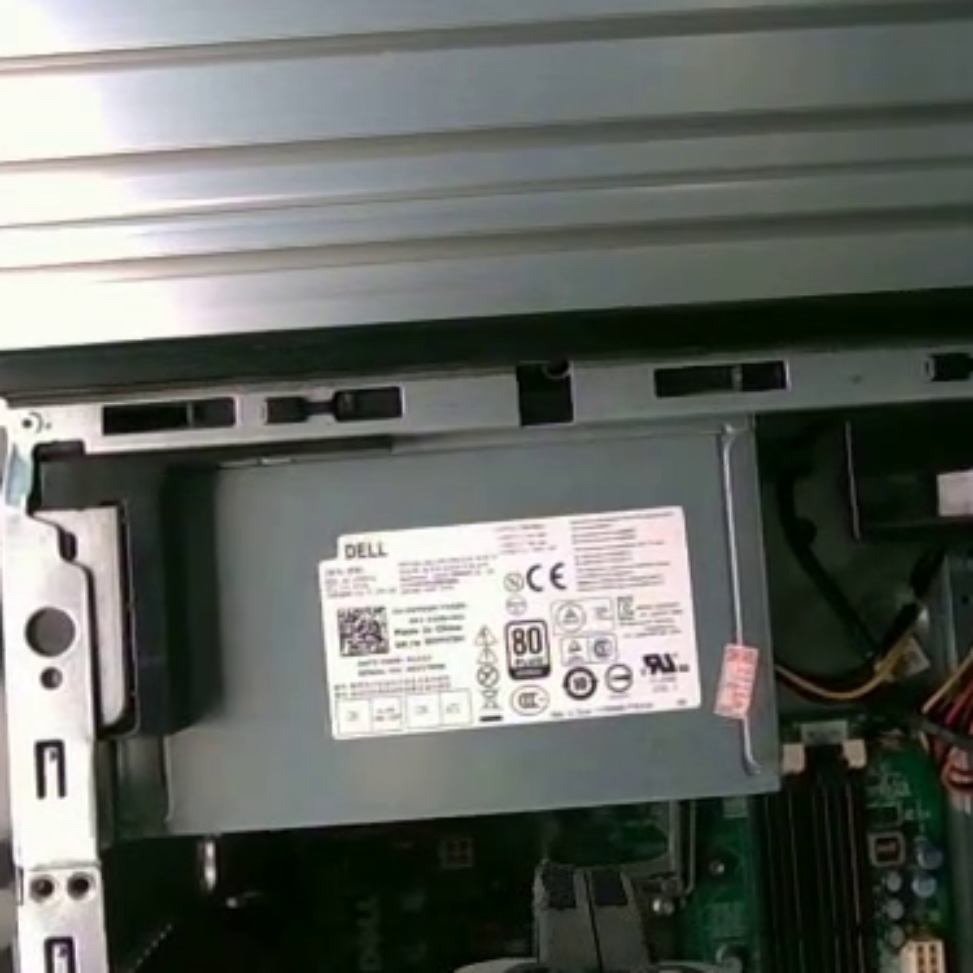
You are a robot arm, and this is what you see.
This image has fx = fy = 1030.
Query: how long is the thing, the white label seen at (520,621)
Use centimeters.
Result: It comes to about 7.7 centimeters.
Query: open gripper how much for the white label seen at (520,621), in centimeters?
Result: roughly 4.3 centimeters
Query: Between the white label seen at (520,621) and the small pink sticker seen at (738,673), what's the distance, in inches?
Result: Estimated: 1.8 inches.
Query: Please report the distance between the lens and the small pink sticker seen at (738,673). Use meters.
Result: 0.215 meters from the camera.
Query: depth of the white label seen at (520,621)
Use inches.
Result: Depth: 8.5 inches.
